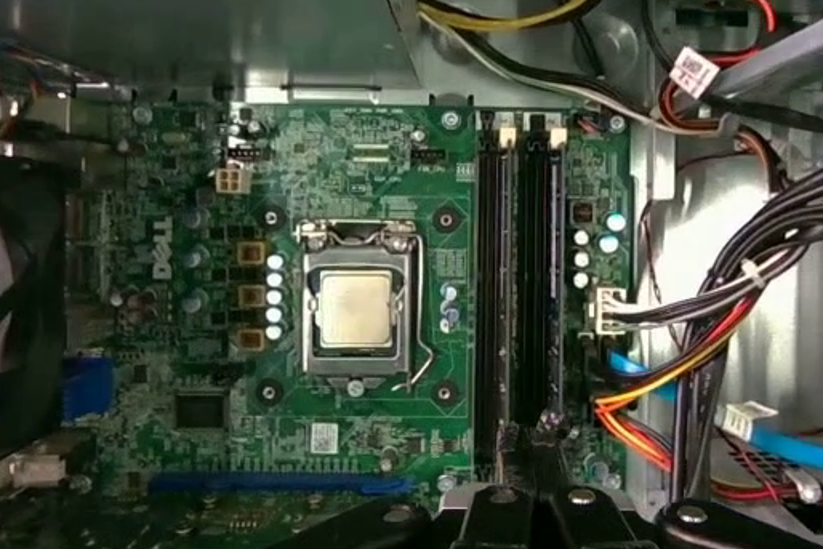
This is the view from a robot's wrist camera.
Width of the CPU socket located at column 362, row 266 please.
About 0.049 metres across.
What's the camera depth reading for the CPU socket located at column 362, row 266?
About 0.269 metres.
